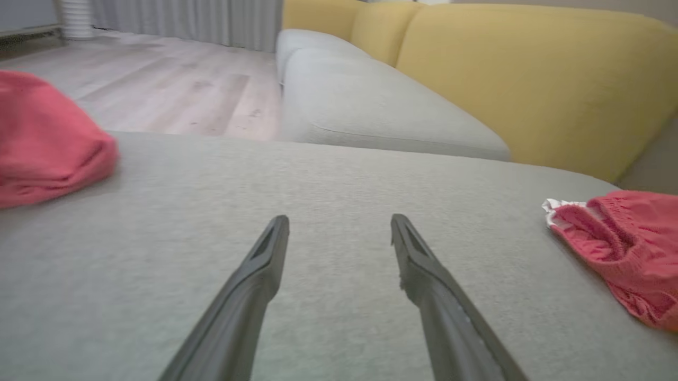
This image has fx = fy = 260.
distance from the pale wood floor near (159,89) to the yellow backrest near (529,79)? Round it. 1.78 meters
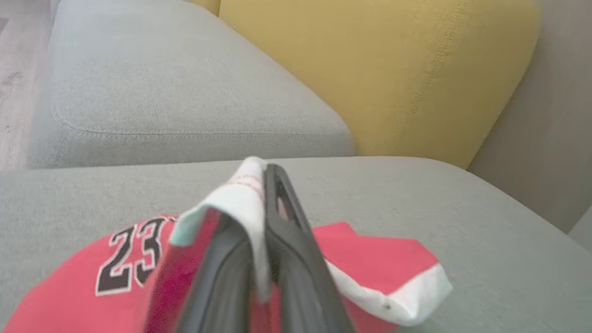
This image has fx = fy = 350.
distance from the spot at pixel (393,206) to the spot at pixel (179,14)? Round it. 0.95 meters
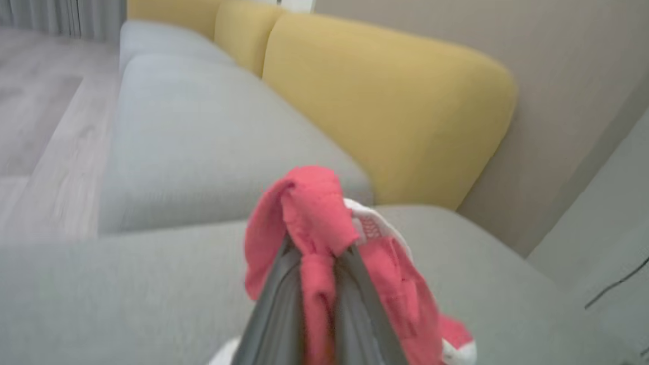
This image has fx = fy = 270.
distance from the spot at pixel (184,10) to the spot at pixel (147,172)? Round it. 2.36 meters
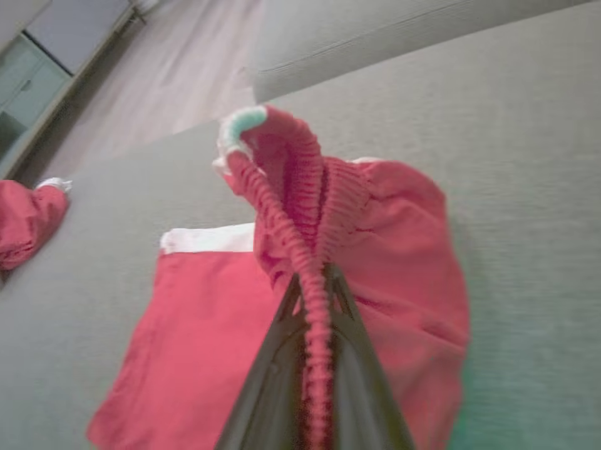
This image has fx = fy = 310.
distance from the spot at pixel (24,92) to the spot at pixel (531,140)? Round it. 2.43 meters
